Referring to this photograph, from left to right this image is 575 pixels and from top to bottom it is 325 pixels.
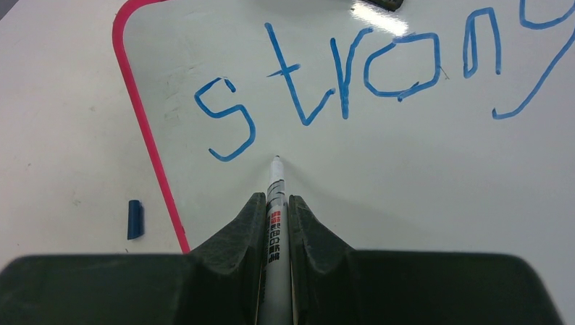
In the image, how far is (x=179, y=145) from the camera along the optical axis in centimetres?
19.0

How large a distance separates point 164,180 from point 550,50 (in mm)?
241

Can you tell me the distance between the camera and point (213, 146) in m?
0.19

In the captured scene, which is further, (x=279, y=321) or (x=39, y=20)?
(x=39, y=20)

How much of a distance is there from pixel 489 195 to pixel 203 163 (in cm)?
18.8

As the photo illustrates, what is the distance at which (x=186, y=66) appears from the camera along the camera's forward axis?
0.572 feet

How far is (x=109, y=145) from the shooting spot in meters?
0.37

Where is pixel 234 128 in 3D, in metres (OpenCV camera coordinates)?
(-0.032, -0.020, 0.188)

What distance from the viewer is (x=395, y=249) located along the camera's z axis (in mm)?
220

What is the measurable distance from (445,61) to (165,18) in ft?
0.51

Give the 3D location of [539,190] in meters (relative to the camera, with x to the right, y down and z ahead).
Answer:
(0.168, 0.019, 0.209)

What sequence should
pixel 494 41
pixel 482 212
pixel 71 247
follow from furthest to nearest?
pixel 71 247, pixel 482 212, pixel 494 41

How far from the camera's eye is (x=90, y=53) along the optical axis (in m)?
0.42

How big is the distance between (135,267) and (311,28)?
0.16m

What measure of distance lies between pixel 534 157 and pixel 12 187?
20.24 inches

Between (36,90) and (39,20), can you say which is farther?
(39,20)

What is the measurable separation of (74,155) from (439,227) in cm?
39.8

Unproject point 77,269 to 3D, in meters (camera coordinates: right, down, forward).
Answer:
(-0.021, 0.011, 0.031)

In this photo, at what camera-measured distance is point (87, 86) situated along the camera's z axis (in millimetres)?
404

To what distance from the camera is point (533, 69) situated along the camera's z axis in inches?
7.16

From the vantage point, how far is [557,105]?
0.622 feet

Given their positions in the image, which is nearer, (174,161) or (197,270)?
(197,270)

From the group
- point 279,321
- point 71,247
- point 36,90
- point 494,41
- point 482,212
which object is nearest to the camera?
point 279,321
